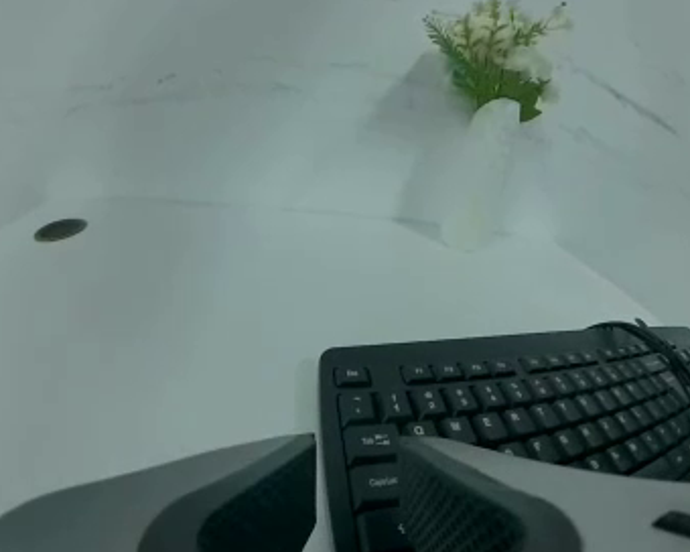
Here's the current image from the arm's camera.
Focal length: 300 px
For this image, determine the depth of pixel <577, 242>. -> 532 millimetres.
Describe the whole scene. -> A black keyboard lies on a white surface, with its cable resting over its right side. Behind it, a white vase holds pale flowers and green leaves in front of a pale wall with marble-like veins. The two jaws of a gripper come in from the bottom of the view, and a dark oval spot is visible on the left.
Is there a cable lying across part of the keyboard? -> Yes, a black one.
Depth check: which is nearer the camera, pixel <177, 291> or the white table near <118, 354>? -> The white table near <118, 354>.
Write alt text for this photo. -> A robot gripper reaches over a white surface with a black keyboard and a white vase of flowers.
